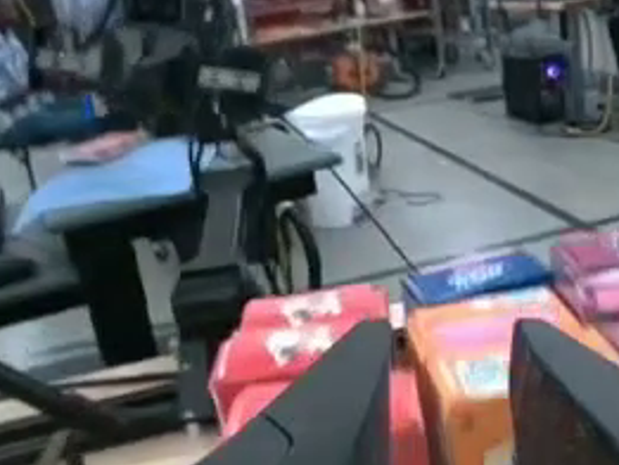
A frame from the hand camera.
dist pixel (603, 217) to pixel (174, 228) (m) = 2.9
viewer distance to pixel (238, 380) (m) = 0.3
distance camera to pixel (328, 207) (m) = 4.2
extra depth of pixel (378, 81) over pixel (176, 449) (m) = 5.6
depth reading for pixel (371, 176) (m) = 4.8
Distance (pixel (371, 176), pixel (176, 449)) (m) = 4.1
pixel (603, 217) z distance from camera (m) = 3.6
